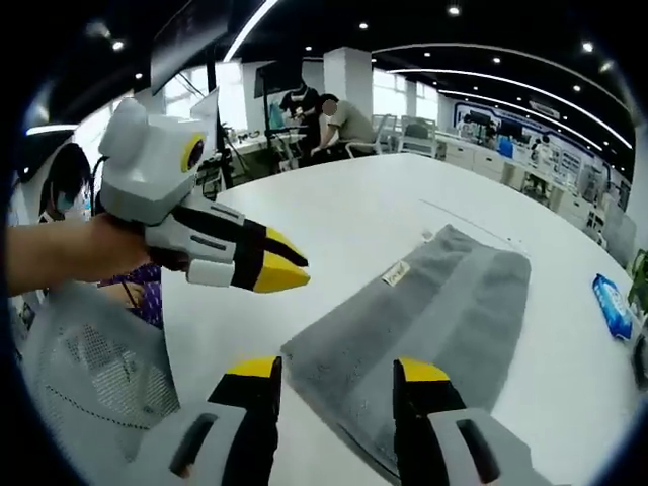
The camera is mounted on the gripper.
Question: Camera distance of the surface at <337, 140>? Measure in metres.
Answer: 1.788 metres

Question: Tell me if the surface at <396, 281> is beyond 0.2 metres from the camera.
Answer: yes

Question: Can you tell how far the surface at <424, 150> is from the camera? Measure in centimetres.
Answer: 212.2 centimetres

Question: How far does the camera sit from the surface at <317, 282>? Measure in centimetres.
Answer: 26.6 centimetres

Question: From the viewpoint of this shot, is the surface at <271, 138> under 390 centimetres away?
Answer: yes

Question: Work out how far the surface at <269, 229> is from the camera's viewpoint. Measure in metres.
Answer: 0.191 metres

